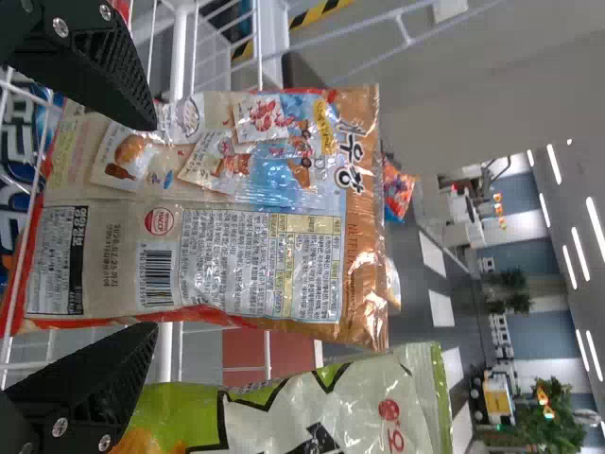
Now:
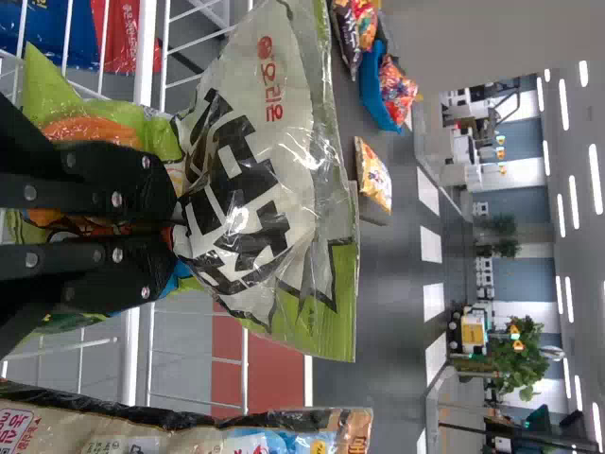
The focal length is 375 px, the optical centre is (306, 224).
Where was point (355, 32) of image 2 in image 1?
hidden
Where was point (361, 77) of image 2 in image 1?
hidden
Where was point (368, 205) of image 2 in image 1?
hidden
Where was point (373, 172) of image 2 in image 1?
hidden
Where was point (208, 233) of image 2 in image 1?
out of view
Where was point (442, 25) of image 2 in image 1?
[431, 119]
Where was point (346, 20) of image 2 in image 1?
hidden
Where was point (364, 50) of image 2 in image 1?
hidden
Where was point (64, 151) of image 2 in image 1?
moved
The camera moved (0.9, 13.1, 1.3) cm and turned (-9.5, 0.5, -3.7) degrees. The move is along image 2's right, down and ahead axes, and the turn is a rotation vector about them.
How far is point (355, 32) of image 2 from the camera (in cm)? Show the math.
Match in image 1: hidden, so can't triangulate
Depth ≈ 112.1 cm
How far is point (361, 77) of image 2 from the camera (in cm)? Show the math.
Match in image 1: hidden, so can't triangulate
Depth ≈ 125.3 cm
